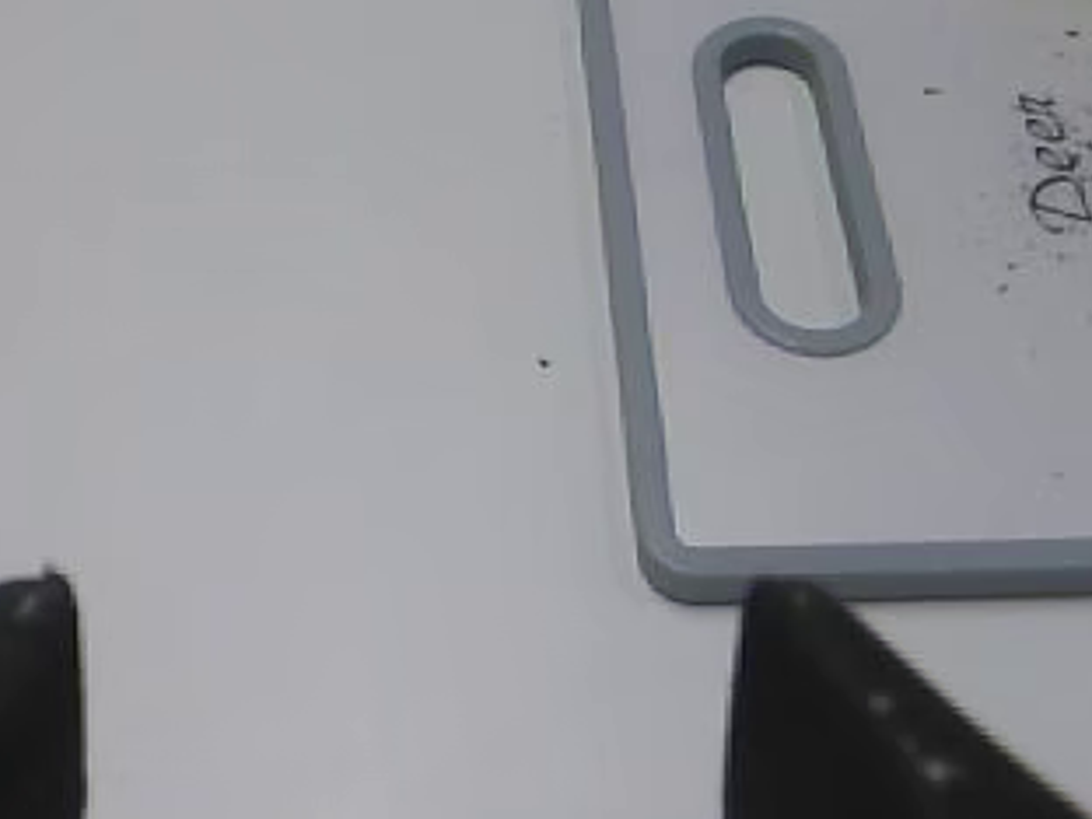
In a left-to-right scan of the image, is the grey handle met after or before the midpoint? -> after
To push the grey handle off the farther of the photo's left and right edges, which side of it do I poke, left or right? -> right
